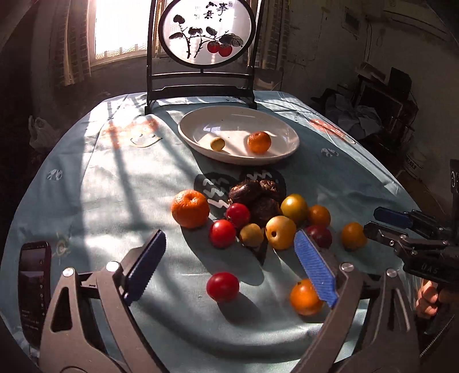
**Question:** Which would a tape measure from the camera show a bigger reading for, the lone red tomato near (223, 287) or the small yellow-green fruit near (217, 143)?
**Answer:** The small yellow-green fruit

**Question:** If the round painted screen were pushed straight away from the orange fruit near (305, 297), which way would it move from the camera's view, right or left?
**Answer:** Left

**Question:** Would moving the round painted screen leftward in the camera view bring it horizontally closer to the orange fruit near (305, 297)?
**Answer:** No

